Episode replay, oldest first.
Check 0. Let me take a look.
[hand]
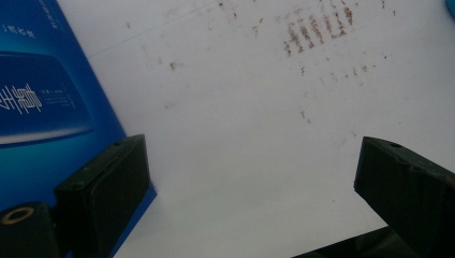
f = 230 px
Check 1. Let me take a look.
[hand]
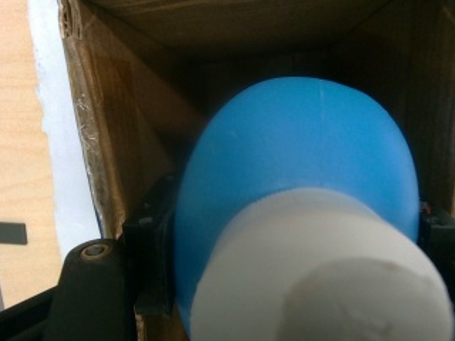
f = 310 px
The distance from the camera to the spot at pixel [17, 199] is 29.3 cm.
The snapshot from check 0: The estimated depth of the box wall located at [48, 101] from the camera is 16.6 cm.
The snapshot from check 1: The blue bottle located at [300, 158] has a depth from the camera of 6.8 cm.
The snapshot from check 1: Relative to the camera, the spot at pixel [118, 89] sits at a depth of 9.1 cm.
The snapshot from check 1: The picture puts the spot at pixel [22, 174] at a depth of 28.7 cm.
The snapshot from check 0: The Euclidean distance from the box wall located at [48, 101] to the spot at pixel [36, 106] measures 1.2 cm.
